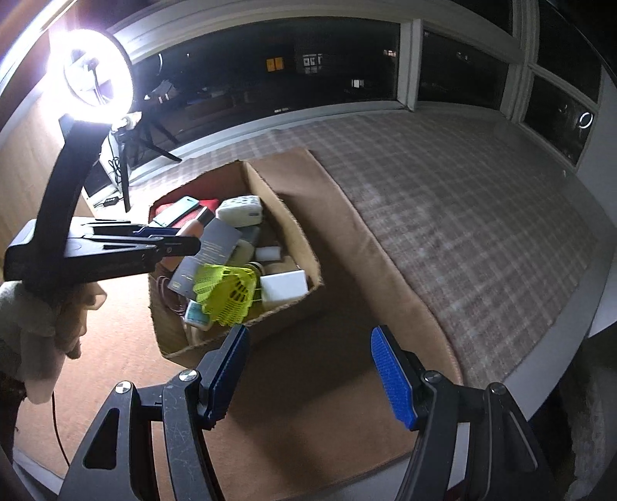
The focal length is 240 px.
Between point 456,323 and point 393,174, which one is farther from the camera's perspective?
point 393,174

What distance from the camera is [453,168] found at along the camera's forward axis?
401 mm

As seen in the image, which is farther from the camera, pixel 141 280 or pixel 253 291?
pixel 141 280

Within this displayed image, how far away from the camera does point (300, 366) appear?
22.2 cm

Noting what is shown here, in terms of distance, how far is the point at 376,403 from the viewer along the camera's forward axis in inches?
7.65

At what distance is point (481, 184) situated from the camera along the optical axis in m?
0.371

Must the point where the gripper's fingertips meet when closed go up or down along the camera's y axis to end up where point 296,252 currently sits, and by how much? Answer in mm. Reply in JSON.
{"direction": "up", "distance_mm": 53}

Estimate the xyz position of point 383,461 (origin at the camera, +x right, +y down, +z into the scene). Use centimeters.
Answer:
(7.0, 18.2, 15.9)

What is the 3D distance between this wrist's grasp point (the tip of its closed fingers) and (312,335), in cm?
11.5

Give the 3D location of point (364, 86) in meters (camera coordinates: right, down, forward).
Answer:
(0.168, -0.546, 0.553)

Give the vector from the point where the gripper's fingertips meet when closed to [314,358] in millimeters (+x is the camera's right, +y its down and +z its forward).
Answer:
(4, 55, 96)

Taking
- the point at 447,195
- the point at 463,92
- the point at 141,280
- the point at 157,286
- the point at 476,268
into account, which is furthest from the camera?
the point at 463,92

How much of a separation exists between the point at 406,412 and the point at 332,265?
0.745ft

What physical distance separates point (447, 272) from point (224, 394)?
28.8cm

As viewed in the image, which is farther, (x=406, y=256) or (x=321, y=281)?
(x=406, y=256)

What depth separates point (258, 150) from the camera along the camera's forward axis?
1.584ft

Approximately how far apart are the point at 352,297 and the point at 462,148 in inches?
20.32

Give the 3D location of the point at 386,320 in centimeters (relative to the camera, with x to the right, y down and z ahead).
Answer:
(8.3, 5.7, 24.1)

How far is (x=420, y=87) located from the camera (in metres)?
0.573

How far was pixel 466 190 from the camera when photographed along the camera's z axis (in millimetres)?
360

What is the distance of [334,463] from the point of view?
16.4 centimetres

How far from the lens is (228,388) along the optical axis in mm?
79

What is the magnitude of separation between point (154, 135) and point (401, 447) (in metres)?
0.787

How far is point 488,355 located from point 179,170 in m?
0.682

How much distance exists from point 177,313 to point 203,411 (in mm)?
214

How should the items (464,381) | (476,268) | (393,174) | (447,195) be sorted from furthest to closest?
(393,174) → (447,195) → (476,268) → (464,381)

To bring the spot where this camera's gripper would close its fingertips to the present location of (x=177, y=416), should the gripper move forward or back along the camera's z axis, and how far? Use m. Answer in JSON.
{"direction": "back", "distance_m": 0.077}
